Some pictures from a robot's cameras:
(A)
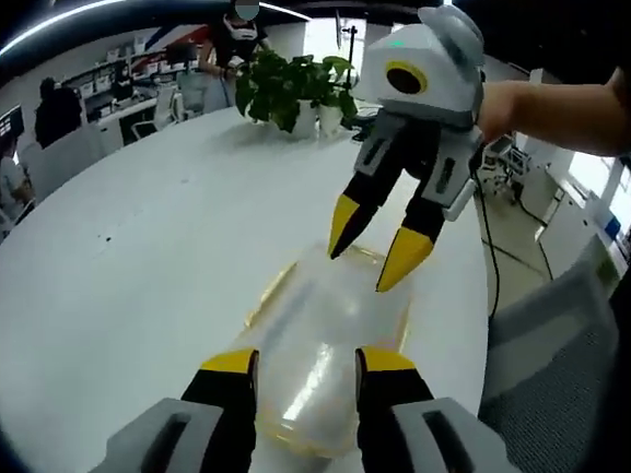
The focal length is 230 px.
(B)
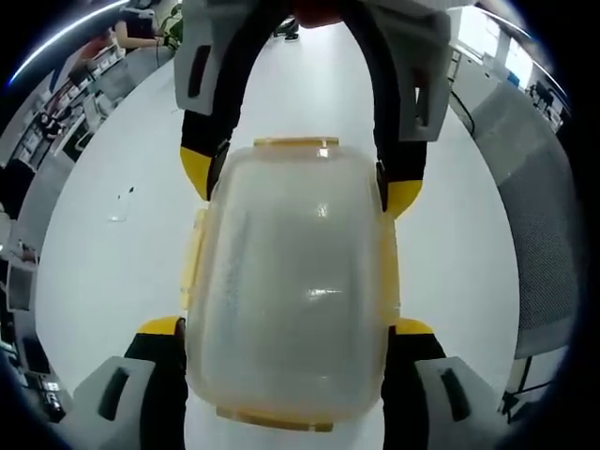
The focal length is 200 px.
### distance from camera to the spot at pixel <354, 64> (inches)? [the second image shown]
13.5 inches

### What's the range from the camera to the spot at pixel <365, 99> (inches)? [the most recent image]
10.6 inches

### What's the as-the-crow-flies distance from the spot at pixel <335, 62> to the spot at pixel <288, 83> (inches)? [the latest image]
6.9 inches

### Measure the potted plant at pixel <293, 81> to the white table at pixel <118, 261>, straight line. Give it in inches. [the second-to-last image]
22.1 inches

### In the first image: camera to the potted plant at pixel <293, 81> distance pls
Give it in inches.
19.9 inches

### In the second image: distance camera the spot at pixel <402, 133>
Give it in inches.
2.9 inches

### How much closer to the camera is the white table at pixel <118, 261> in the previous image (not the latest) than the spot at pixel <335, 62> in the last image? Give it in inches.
3.6 inches

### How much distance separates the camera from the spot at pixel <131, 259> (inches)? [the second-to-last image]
10.5 inches

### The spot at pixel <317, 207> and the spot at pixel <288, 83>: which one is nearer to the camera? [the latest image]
the spot at pixel <317, 207>

